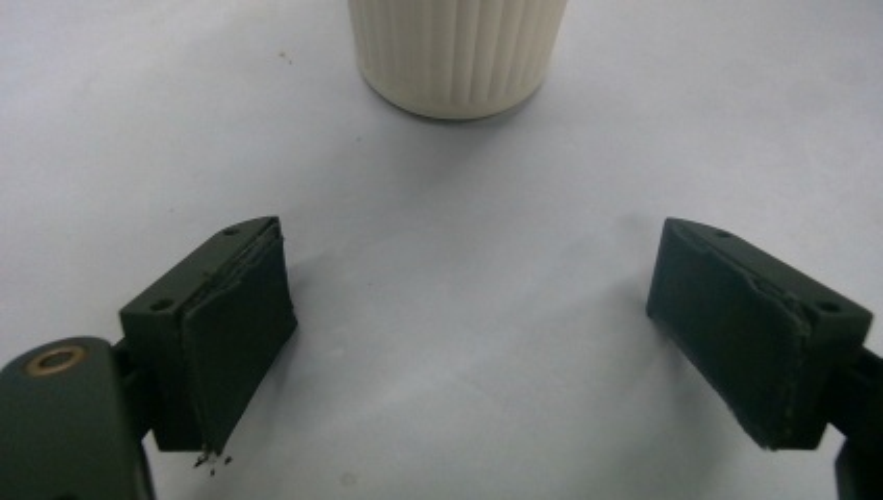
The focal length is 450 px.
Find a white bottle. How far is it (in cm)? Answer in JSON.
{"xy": [455, 55], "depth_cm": 10.4}
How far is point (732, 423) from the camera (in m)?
0.09
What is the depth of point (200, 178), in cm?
11.5
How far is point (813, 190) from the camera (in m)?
0.12
